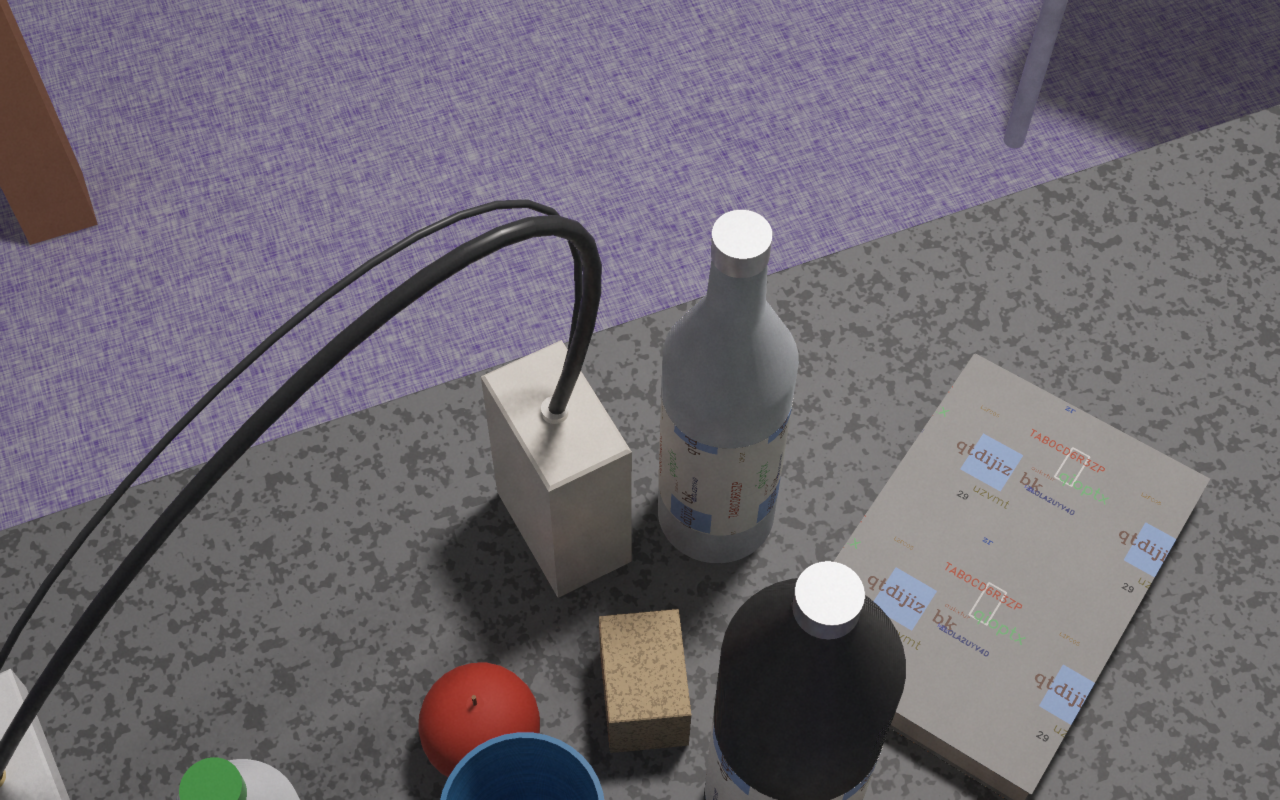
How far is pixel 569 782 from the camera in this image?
37.20 inches

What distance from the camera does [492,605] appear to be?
1077mm

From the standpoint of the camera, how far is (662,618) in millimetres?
1016

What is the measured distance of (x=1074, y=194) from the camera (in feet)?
4.089

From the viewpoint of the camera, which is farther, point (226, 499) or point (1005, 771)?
point (226, 499)

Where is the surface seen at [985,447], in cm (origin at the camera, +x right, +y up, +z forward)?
(22.3, -3.1, 110.5)

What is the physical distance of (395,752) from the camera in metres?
1.028

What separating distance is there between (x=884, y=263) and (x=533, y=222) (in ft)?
1.587

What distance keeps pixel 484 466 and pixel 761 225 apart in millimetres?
343

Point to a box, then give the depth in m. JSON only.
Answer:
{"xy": [644, 681], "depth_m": 0.996}

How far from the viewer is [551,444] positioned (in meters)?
0.968

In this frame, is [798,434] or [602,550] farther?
[798,434]

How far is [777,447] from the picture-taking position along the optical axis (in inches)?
39.07

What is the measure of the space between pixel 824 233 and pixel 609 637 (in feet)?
4.242

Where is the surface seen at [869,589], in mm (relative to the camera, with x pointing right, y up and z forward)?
(141, -117, 1053)

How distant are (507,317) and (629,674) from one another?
3.932 feet

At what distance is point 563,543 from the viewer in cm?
101.8
